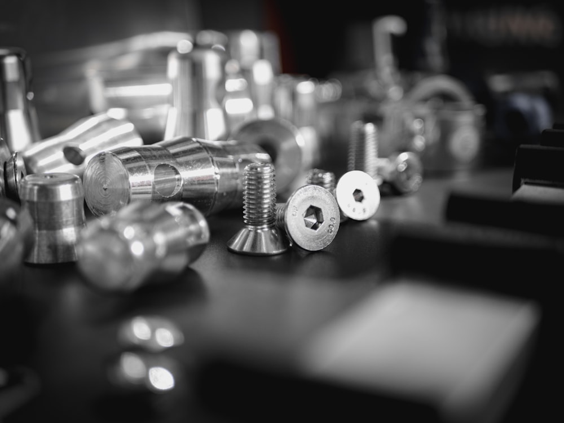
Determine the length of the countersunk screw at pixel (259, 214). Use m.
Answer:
I make the countersunk screw at pixel (259, 214) about 0.031 meters.
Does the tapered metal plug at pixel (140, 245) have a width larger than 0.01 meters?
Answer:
yes
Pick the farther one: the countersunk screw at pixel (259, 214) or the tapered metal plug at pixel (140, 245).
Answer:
Farther: the countersunk screw
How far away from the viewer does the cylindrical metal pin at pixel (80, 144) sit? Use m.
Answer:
About 0.360 meters.
